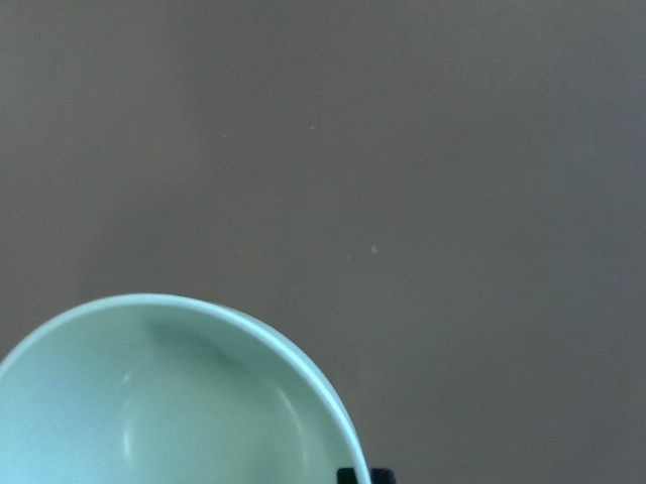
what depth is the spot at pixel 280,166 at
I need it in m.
Its depth is about 0.218 m.
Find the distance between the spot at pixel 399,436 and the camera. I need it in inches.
It's 8.3 in away.
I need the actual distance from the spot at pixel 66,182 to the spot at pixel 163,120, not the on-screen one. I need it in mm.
About 66 mm apart.
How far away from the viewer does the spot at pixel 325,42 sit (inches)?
Roughly 8.3 in.
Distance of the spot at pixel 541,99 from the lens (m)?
Roughly 0.188 m from the viewpoint.
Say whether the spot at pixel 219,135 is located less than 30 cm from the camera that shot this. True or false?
True.
